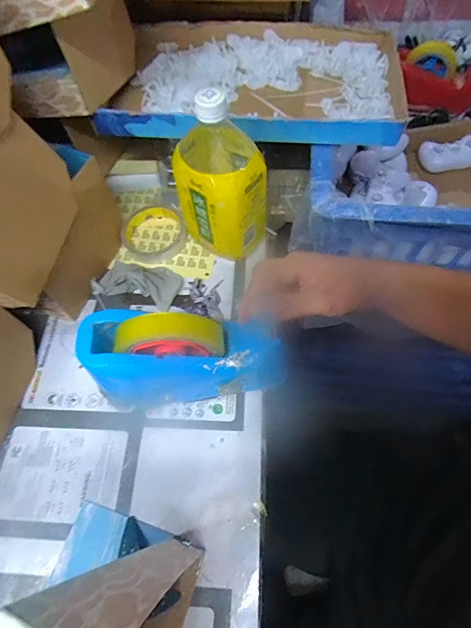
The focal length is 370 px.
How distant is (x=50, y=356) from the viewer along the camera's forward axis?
17.62 inches

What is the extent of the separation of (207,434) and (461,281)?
0.939ft

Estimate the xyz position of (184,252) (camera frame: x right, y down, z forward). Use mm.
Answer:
(-70, -86, 510)

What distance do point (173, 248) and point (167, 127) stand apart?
0.149 m

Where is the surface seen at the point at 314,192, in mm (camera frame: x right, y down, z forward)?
(89, -137, 414)

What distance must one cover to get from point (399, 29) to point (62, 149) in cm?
93.2

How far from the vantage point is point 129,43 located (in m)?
0.480

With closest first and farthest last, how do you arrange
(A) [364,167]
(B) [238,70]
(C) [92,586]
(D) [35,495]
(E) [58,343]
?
1. (C) [92,586]
2. (D) [35,495]
3. (E) [58,343]
4. (B) [238,70]
5. (A) [364,167]

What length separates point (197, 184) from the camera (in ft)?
1.279

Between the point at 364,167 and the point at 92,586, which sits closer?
the point at 92,586

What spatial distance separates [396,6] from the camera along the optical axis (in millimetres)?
874

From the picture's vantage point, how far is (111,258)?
1.650 ft

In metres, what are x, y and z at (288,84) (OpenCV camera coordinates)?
(0.071, -0.305, 0.491)

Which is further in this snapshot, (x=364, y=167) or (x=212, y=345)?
(x=364, y=167)

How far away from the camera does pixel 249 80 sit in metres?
0.493

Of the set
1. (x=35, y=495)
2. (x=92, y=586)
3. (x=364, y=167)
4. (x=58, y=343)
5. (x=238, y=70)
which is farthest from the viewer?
(x=364, y=167)

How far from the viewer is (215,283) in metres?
0.484

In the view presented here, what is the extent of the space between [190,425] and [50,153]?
0.316 meters

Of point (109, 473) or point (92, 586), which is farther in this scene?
point (109, 473)

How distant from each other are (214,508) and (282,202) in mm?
409

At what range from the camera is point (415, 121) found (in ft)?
2.846

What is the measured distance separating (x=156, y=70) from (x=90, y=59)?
0.103 meters

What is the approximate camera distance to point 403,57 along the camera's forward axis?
32.11 inches
